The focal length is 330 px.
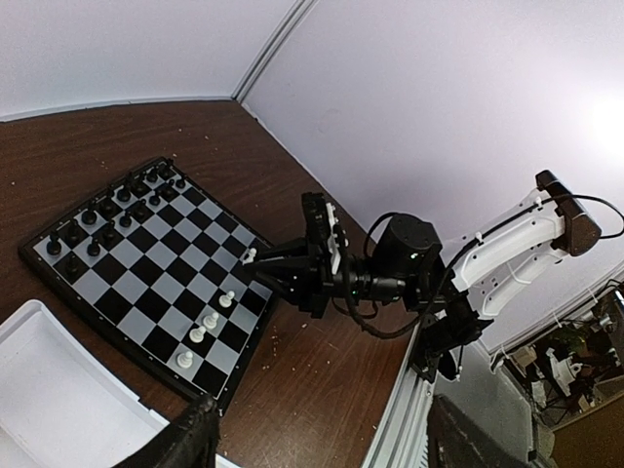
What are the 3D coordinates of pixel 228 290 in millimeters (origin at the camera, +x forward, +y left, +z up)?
(402, 118, -59)

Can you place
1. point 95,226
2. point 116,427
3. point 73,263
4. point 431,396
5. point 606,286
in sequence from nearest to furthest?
point 116,427 < point 73,263 < point 95,226 < point 431,396 < point 606,286

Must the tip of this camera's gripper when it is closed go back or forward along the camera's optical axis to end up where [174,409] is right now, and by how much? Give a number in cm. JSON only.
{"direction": "forward", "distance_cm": 18.5}

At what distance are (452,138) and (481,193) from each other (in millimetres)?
142

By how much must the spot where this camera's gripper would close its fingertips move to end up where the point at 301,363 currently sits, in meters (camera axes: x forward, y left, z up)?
(0.329, 0.028, -0.108)

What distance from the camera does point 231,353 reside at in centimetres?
34.8

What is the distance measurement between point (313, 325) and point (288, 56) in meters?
0.68

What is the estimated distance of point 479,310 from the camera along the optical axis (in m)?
0.52

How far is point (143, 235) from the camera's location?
1.197 ft

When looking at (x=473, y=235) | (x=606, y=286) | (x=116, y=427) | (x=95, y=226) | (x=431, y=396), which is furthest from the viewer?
(x=606, y=286)

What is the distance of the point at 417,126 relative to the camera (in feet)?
2.31

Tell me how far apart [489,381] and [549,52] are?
0.80 meters

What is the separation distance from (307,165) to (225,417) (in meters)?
0.68

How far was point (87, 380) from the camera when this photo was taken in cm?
23.5

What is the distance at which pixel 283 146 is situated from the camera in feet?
2.60

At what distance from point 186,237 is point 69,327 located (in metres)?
0.19

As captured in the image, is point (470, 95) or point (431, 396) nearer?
point (431, 396)

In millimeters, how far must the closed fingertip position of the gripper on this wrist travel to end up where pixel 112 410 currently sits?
261

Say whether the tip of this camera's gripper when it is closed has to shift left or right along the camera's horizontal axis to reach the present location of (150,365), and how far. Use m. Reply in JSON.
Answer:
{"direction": "left", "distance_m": 0.170}

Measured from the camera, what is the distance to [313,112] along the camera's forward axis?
0.80 m

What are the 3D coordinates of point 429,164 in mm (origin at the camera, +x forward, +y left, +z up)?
(725, -253, 185)

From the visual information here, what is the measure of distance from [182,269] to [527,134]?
724 mm

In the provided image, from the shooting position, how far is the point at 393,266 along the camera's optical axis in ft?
1.25

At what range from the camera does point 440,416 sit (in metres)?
0.08

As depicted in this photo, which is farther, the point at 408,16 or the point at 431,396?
the point at 408,16

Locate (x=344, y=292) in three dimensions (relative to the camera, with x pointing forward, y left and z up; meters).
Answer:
(0.394, -0.028, -0.059)
